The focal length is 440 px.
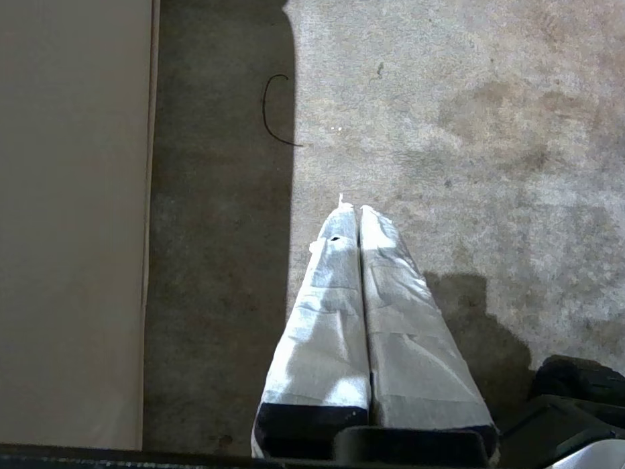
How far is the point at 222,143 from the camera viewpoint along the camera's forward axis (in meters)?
0.551

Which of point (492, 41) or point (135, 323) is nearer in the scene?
point (135, 323)

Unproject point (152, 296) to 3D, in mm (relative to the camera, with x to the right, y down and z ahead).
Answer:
(-204, 80, 553)

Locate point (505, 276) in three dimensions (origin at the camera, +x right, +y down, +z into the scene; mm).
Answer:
(251, 56, 562)

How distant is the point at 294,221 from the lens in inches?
21.90

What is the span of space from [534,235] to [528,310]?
0.098 metres

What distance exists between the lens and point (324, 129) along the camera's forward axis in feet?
1.818

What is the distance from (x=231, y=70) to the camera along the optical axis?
54.9 centimetres

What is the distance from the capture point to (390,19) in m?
0.551

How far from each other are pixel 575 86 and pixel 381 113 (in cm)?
25.2

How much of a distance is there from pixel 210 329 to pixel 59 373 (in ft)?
0.950

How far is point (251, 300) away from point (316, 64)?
311 mm

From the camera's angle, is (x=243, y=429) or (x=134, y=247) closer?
(x=134, y=247)

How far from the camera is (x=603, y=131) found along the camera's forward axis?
557 millimetres

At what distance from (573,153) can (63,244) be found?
0.580 meters

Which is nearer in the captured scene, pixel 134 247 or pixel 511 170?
pixel 134 247

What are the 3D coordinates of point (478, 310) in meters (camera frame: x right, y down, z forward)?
(0.217, 0.100, 0.564)

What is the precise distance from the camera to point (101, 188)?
11.98 inches

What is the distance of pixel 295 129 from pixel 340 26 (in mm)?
141

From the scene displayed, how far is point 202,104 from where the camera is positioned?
0.550 m

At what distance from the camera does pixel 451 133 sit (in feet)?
1.824
